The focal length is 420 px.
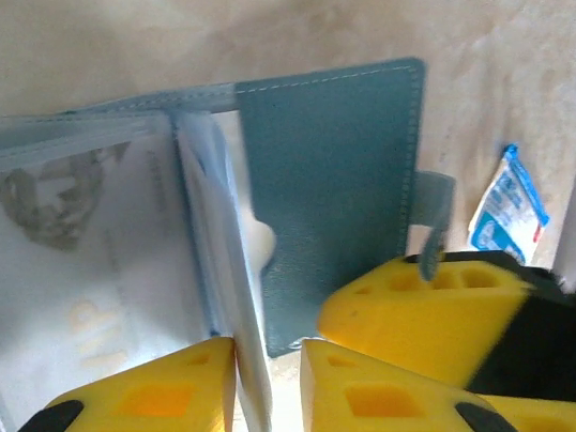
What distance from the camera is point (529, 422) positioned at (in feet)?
0.31

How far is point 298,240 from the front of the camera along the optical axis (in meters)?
0.15

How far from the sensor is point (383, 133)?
0.15 m

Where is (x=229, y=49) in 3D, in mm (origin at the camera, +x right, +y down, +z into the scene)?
(-18, -51, 127)

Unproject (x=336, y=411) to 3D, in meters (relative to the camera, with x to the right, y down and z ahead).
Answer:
(0.007, 0.029, 0.063)

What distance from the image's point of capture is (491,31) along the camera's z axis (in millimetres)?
245

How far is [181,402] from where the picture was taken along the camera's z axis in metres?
0.07

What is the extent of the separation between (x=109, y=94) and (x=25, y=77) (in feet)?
0.07

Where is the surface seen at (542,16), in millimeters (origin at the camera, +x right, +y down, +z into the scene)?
(174, -137, 292)

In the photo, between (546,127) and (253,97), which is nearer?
(253,97)

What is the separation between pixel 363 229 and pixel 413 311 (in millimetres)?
35

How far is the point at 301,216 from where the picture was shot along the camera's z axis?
143mm

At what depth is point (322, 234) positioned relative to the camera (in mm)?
149

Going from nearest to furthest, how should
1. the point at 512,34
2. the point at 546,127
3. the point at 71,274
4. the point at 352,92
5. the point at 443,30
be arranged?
the point at 71,274
the point at 352,92
the point at 443,30
the point at 512,34
the point at 546,127

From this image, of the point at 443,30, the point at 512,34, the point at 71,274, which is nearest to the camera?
the point at 71,274

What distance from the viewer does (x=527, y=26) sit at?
27.9 cm

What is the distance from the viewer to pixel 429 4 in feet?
0.64

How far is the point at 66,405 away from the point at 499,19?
283 mm

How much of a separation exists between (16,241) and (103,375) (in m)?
0.05

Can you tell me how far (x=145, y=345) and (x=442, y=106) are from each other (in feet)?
0.62

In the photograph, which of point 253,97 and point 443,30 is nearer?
point 253,97

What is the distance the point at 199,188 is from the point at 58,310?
5.1cm

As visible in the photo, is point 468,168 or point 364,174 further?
point 468,168
